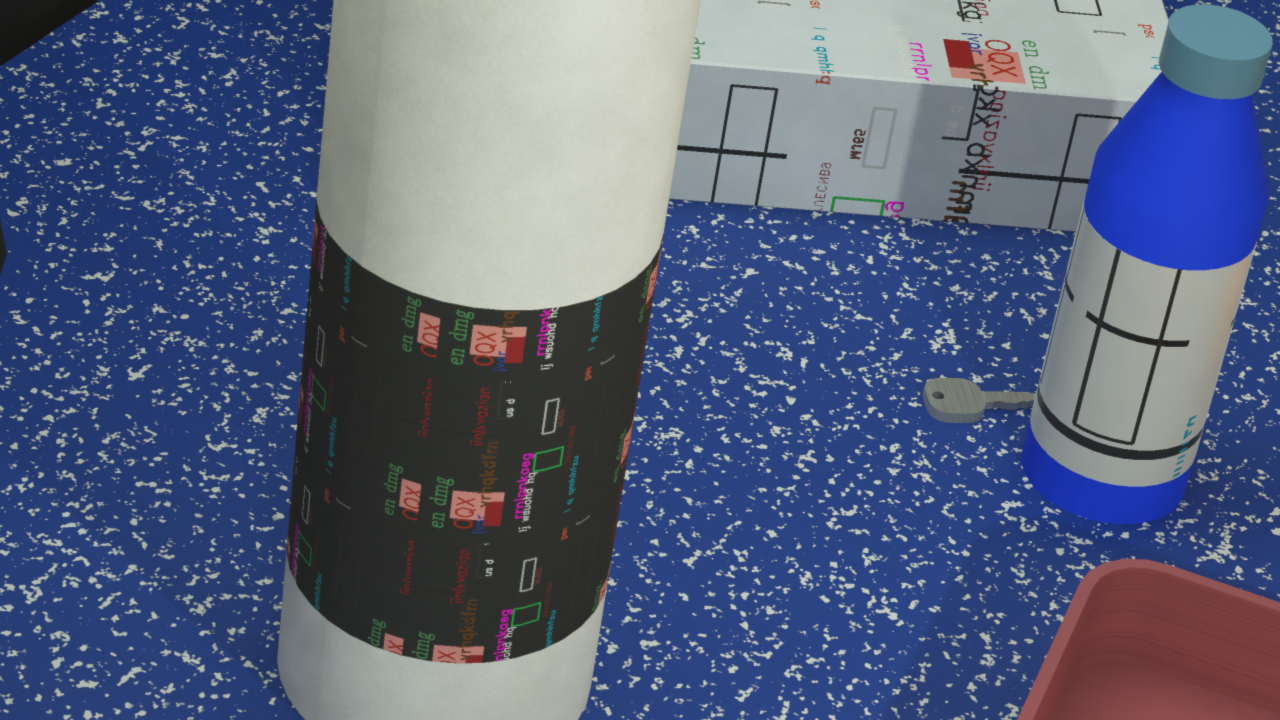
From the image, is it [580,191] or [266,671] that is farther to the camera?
[266,671]

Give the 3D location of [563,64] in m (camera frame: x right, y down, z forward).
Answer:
(-0.018, -0.068, 0.780)

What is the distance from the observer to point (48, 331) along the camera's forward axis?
1.046 m

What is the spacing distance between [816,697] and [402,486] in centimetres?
16.1

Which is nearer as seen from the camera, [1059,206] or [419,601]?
[419,601]

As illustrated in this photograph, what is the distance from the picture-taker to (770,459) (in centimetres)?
104.1

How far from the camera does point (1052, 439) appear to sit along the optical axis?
1032 mm

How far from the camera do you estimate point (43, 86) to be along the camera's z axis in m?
1.156

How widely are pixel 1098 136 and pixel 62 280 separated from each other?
348 millimetres

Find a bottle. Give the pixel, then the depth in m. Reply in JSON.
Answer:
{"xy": [1154, 278], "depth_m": 0.983}

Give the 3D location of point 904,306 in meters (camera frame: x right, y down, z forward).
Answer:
(0.087, -0.018, 1.116)

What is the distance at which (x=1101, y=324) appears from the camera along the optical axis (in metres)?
1.000

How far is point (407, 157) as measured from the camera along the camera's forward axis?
80.1 cm

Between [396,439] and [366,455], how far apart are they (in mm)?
12

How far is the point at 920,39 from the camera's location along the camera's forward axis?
3.762 feet

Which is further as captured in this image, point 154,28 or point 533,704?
point 154,28

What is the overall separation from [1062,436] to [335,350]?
273mm

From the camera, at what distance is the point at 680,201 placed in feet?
3.770
